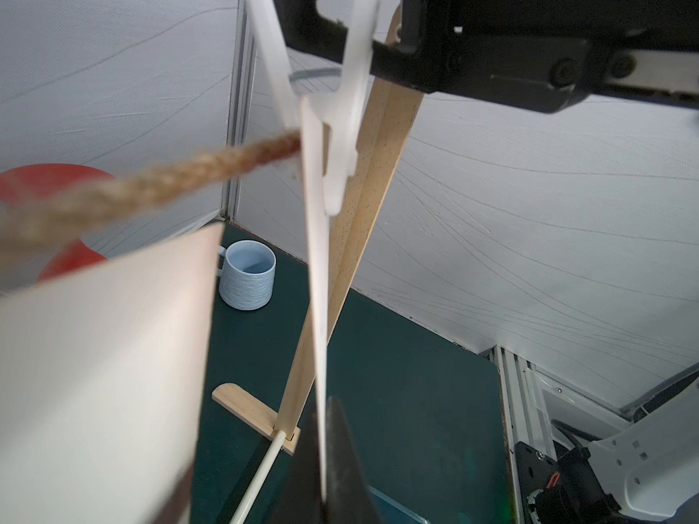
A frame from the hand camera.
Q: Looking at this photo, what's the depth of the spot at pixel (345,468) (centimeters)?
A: Approx. 6.8 centimeters.
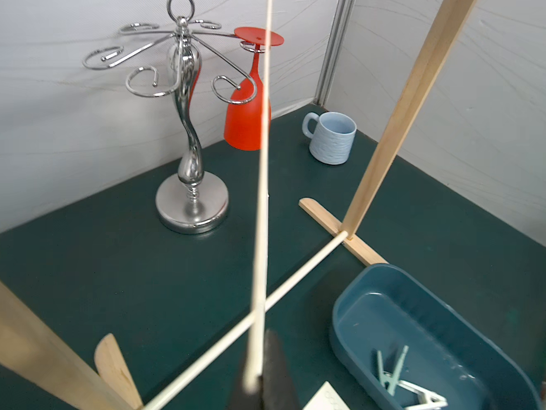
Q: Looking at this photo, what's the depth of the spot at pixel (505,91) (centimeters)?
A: Approx. 60.0 centimeters.
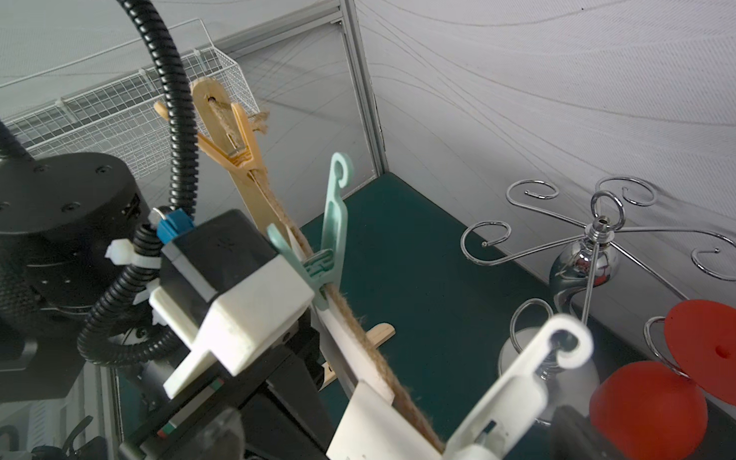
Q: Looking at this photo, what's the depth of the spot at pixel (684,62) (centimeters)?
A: Approx. 30.0 centimeters.
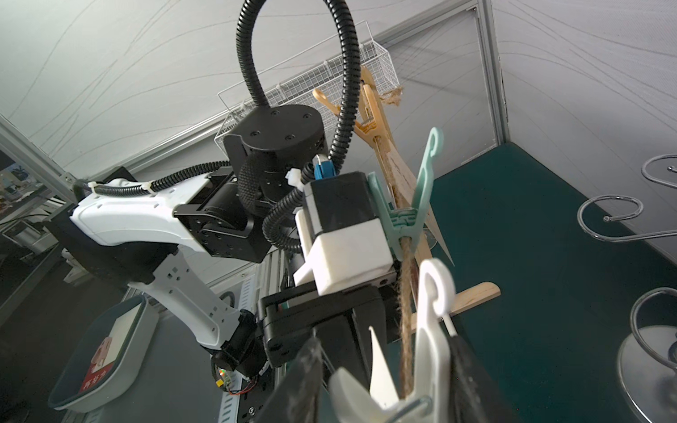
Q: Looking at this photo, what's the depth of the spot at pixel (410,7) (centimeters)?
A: Approx. 62.2 centimeters.
